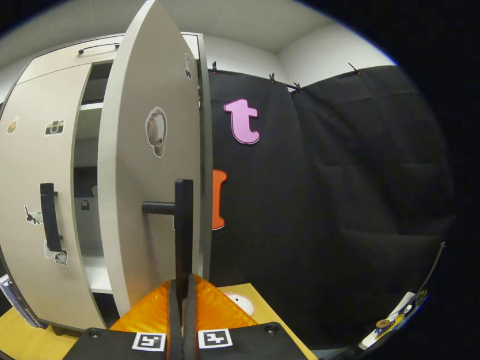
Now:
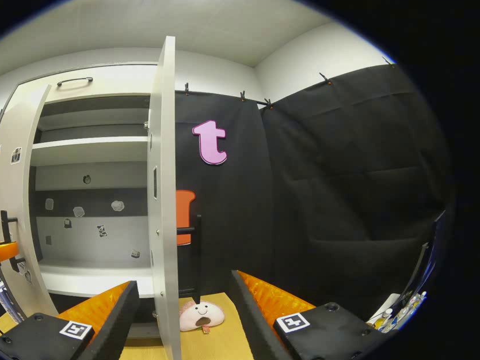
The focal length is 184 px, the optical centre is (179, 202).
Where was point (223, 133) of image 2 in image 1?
[255, 113]
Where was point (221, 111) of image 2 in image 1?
[251, 91]
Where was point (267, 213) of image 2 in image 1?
[300, 199]
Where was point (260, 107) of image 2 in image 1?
[290, 90]
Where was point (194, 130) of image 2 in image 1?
[226, 107]
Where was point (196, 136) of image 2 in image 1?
[228, 113]
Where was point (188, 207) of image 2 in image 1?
[219, 188]
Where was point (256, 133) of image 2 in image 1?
[288, 115]
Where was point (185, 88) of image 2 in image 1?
[213, 67]
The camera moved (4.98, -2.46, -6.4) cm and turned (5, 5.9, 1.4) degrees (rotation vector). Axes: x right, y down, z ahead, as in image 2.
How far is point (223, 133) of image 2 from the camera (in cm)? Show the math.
In image 1: (255, 113)
Lens distortion: too large to triangulate
Estimated depth ≈ 88.1 cm
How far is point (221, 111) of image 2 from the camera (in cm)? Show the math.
In image 1: (251, 91)
Lens distortion: too large to triangulate
Estimated depth ≈ 89.6 cm
